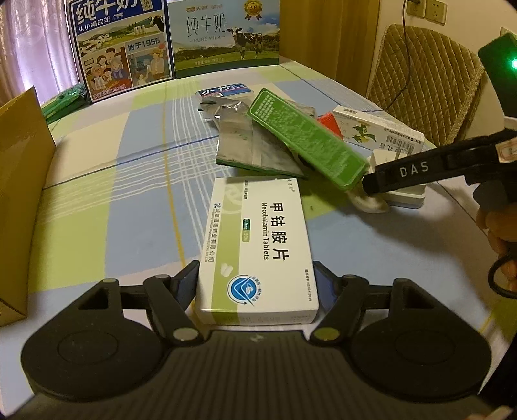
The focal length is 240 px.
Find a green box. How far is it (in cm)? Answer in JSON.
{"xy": [307, 141], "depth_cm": 18.7}
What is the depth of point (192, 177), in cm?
25.0
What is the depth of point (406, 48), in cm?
58.1
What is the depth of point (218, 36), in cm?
46.5
